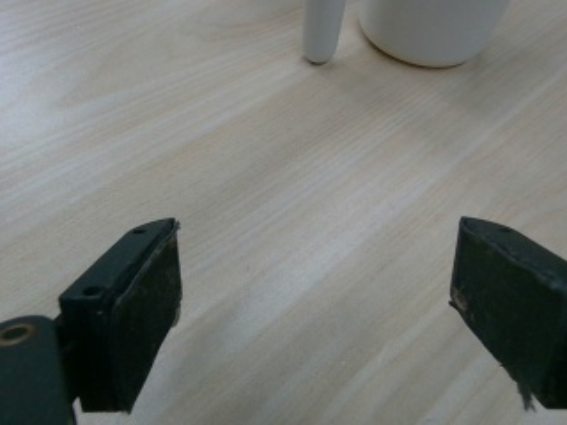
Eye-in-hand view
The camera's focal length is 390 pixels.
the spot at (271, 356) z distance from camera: 5 inches
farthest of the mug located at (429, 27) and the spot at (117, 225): The mug located at (429, 27)
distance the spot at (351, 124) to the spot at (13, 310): 6 inches
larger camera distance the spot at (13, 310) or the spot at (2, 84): The spot at (2, 84)
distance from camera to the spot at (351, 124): 7 inches
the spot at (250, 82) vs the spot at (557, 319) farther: The spot at (250, 82)
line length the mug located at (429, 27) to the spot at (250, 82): 4 inches
